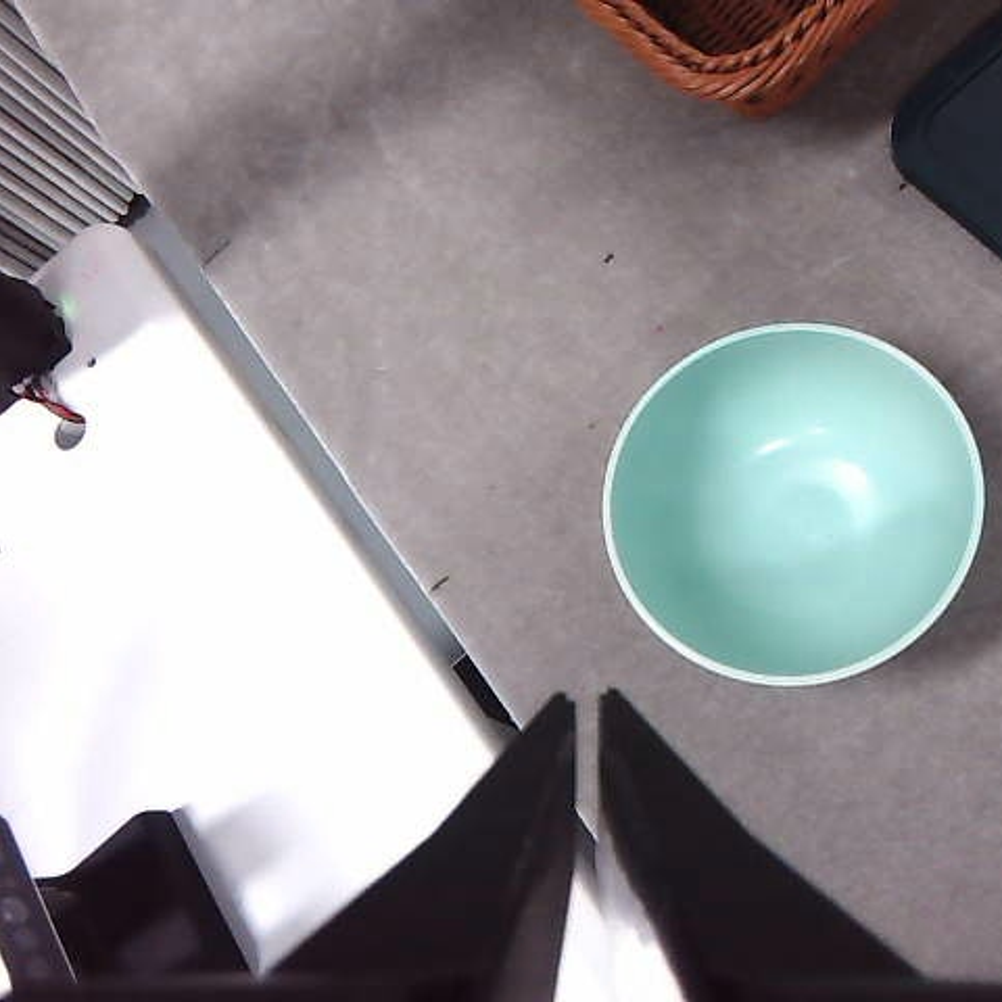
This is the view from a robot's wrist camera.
Would a ruler show the mint green bowl as wider than 6 centimetres? (Y/N)
Y
The basket — depth? Tell me briefly.
From the lens, the basket is about 33.9 centimetres away.
How far is the mint green bowl from me, looking through this camera? Tell me briefly.
Relative to the camera, the mint green bowl sits at a depth of 35.4 centimetres.
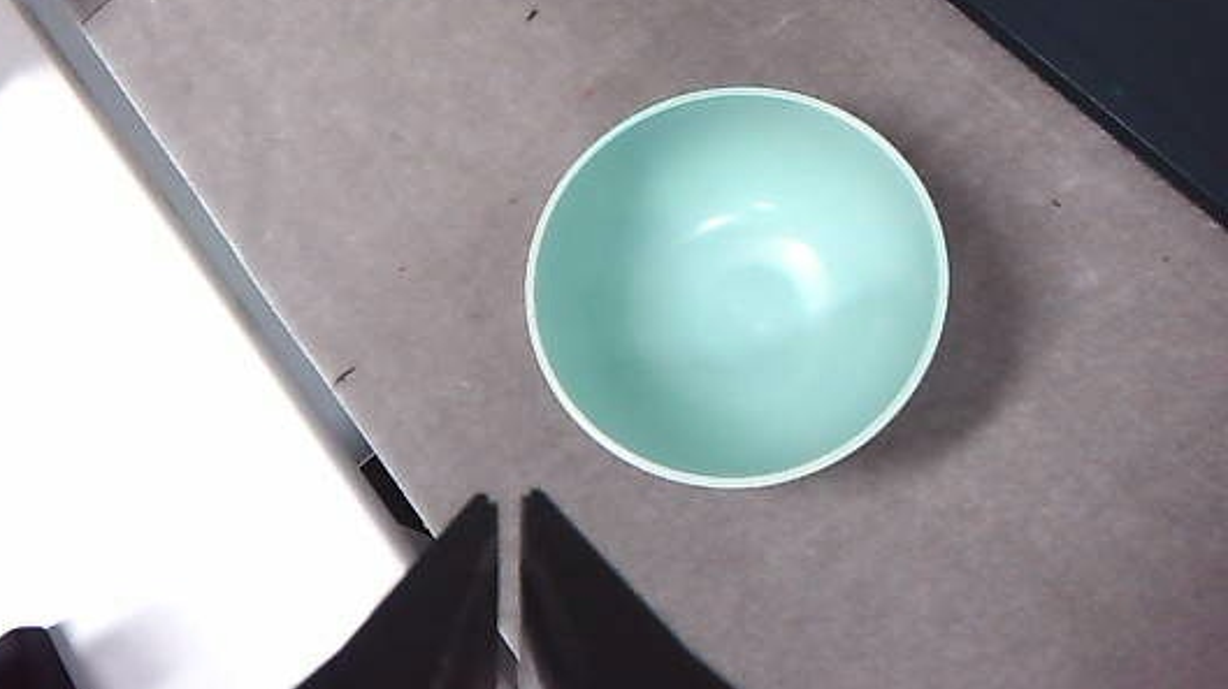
The mint green bowl — depth? Tell me briefly.
From the lens, the mint green bowl is about 35.4 centimetres away.
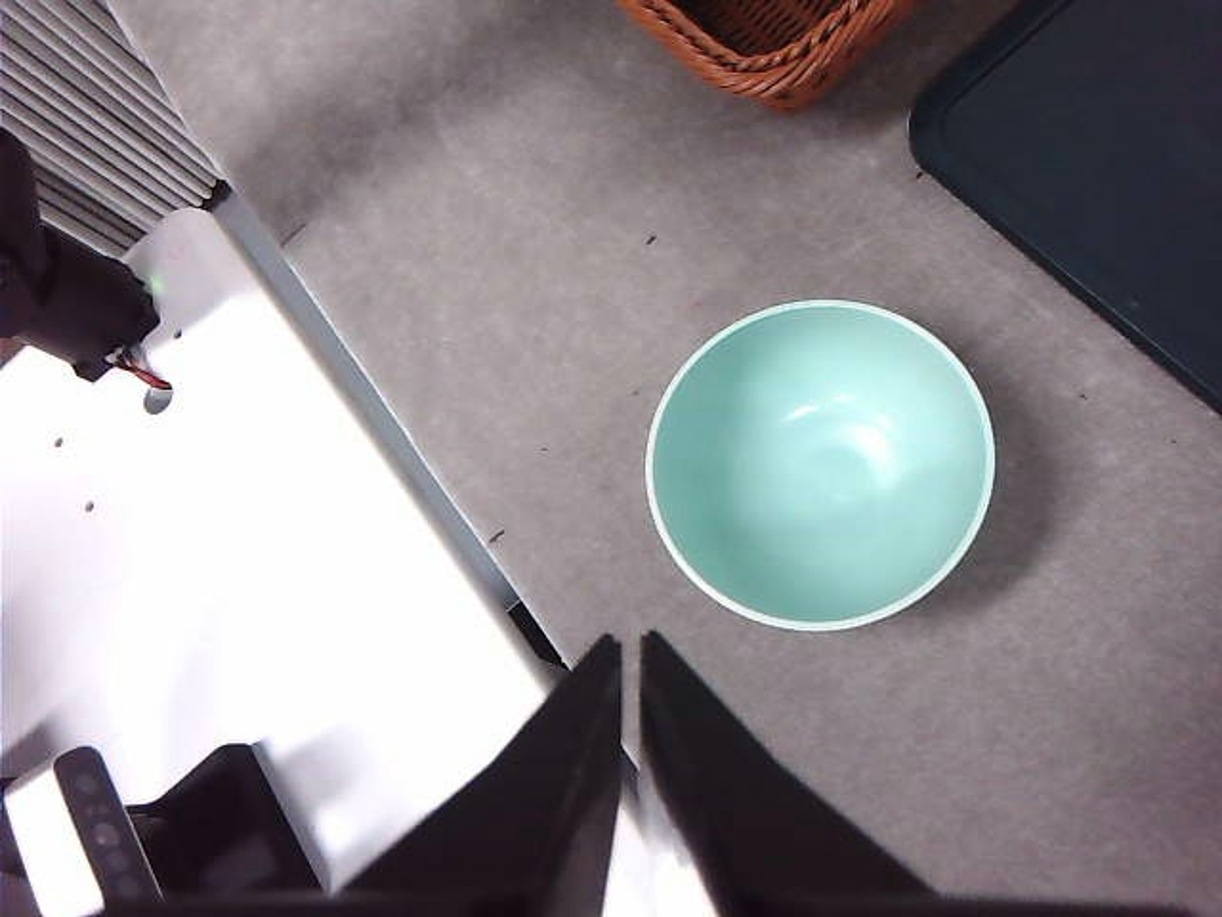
The mint green bowl — depth? Tell me briefly.
From the lens, the mint green bowl is about 35.4 centimetres away.
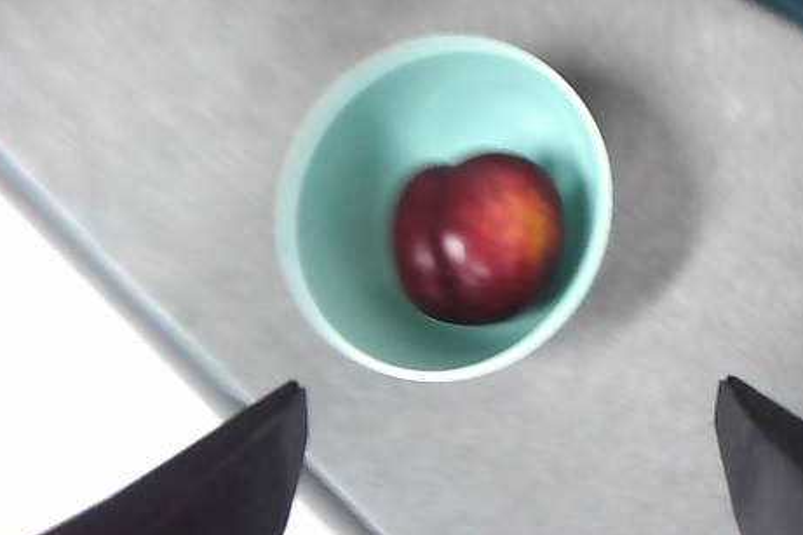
The mint green bowl — depth? Tell me briefly.
From the lens, the mint green bowl is about 31.5 centimetres away.
